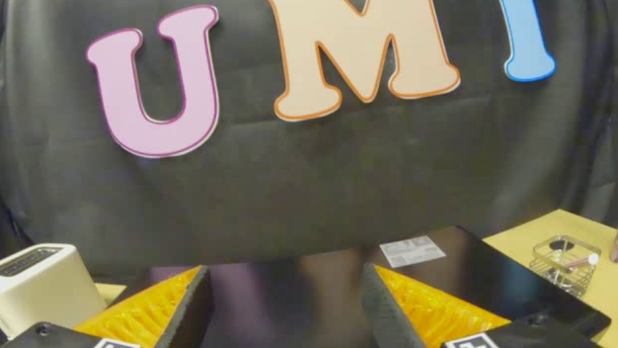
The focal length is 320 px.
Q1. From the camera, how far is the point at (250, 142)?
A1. approximately 569 mm

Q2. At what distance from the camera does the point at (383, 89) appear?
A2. approximately 554 mm

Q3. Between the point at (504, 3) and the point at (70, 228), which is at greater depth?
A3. the point at (70, 228)

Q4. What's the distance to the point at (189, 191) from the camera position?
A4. approximately 588 mm

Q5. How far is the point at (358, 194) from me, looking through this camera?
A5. approximately 597 mm

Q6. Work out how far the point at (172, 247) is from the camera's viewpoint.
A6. approximately 615 mm

